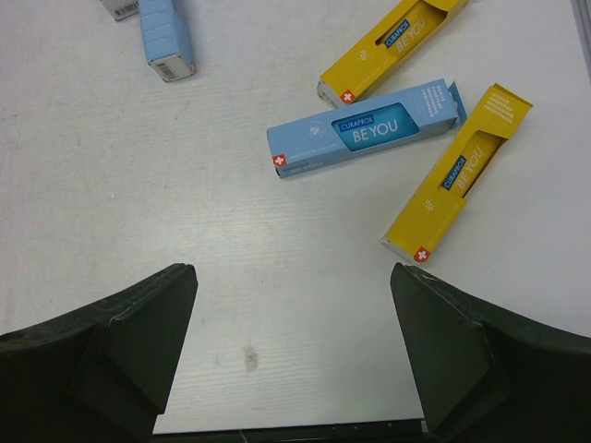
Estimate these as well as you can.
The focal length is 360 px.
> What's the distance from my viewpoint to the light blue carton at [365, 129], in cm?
31.1 centimetres
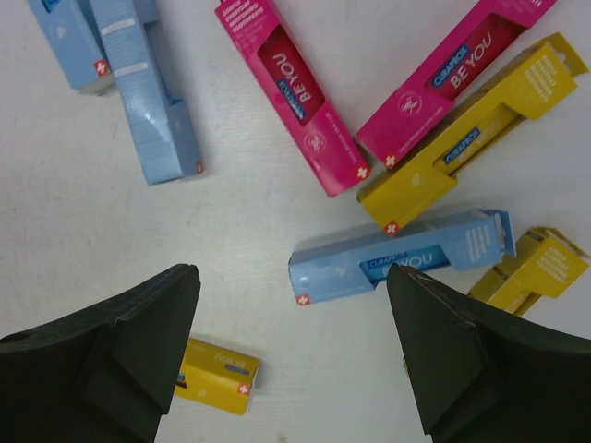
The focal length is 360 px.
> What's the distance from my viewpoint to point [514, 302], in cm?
28.1 centimetres
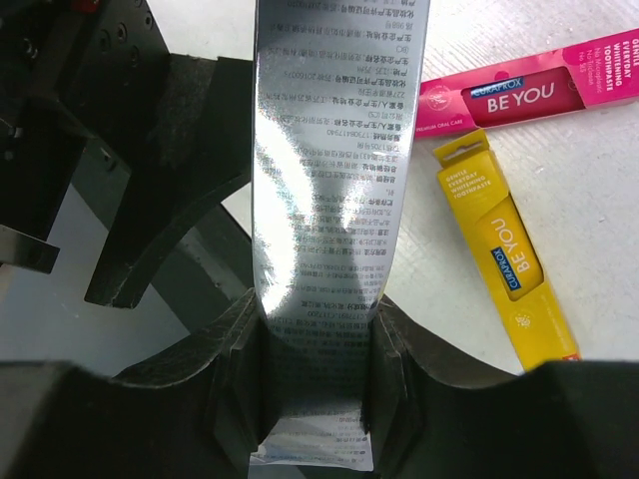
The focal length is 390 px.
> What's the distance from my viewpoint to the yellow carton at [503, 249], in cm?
27.2 centimetres
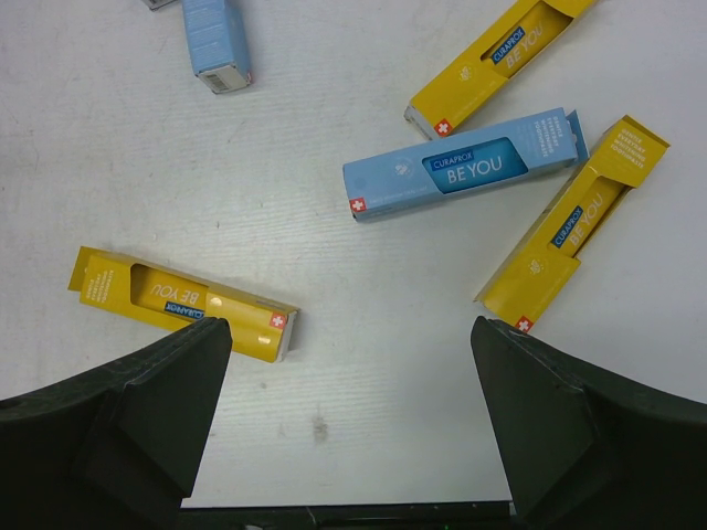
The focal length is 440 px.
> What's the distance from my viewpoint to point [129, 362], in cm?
9.9 centimetres
